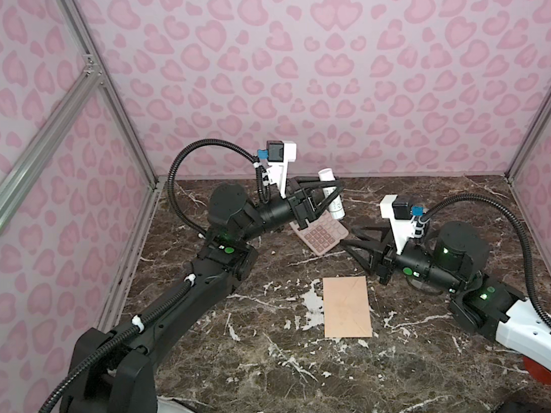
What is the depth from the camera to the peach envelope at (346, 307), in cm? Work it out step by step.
Edge pixels: (345, 277), (348, 337)
Actual size ~ 15.2 cm
Size in pixels = sqrt((348 - 345)**2 + (337 - 277)**2) = 60 px
Focal length ~ 380 px
Depth = focal length * actual size / size in pixels = 380 * 15.2 / 60 = 96.3 cm
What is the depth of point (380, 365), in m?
0.852
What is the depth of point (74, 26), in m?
0.861
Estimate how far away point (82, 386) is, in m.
0.431
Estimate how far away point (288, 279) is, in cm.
99.0
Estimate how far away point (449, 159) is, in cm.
123.0
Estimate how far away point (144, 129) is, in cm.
112.7
